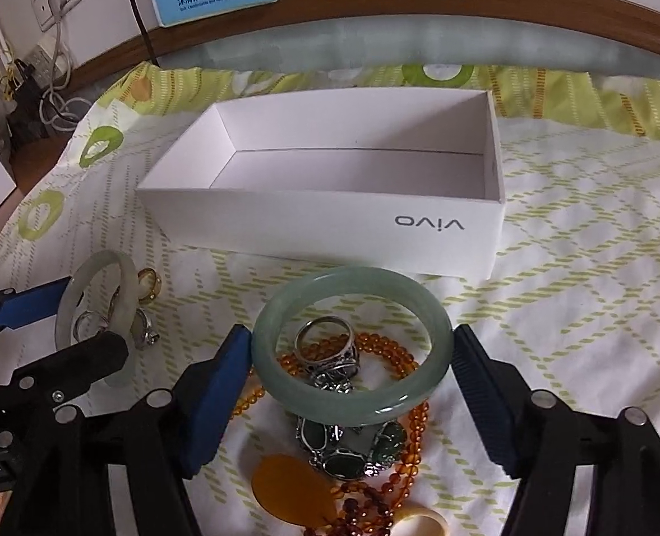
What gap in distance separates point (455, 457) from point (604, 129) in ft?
0.83

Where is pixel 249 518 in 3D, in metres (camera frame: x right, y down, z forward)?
(-0.032, 0.095, 0.103)

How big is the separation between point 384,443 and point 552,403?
60mm

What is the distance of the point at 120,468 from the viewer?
121 mm

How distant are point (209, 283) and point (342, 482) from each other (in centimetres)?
11.9

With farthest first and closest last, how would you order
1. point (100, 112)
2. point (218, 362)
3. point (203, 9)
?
point (100, 112) > point (203, 9) > point (218, 362)

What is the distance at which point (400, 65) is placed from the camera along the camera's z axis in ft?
0.89

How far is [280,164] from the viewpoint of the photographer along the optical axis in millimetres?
225

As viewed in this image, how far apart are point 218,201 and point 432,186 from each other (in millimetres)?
114

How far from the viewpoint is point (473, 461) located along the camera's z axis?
100mm

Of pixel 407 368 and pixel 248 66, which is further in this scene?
pixel 248 66

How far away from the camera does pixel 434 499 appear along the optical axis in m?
0.10

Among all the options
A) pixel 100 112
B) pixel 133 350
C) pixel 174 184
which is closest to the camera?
pixel 133 350

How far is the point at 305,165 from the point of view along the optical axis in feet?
0.72

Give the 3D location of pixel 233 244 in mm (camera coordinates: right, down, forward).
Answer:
(-51, -12, 179)

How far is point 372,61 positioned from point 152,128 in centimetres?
24.9

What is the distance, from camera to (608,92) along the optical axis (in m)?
0.19

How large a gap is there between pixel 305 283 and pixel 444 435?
0.254ft

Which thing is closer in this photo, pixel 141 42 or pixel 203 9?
pixel 203 9

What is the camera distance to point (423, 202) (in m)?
0.12

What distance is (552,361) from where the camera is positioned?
0.374 feet

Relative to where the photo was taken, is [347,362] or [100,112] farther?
[100,112]

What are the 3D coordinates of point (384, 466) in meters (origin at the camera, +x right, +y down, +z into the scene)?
(0.017, 0.068, 0.104)
